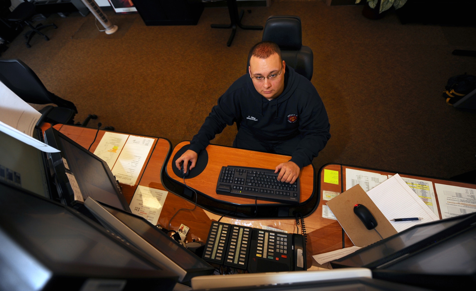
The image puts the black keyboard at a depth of 1.4 meters.
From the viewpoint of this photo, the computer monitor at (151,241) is 0.8 meters away.
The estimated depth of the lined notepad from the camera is 1.2 meters.
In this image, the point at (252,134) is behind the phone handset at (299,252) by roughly 0.7 meters.
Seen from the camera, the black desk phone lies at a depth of 1.1 meters.
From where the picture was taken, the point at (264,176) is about 1.4 meters away.
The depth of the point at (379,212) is 1.2 meters.
